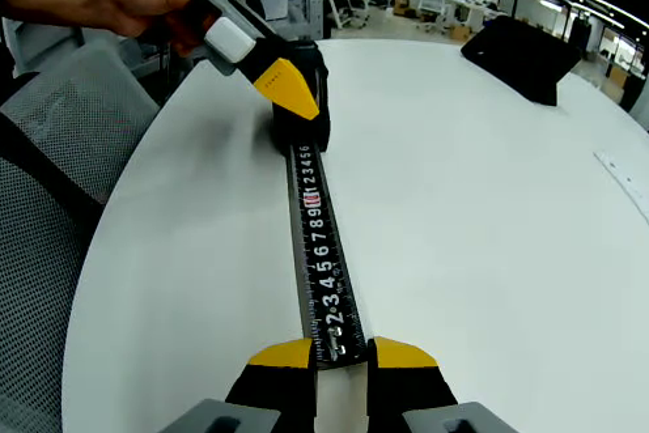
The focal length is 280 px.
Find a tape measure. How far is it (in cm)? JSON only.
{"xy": [327, 297], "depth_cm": 12.2}
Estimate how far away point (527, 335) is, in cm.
12.2
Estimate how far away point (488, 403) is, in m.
0.098
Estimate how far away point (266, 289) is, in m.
0.144
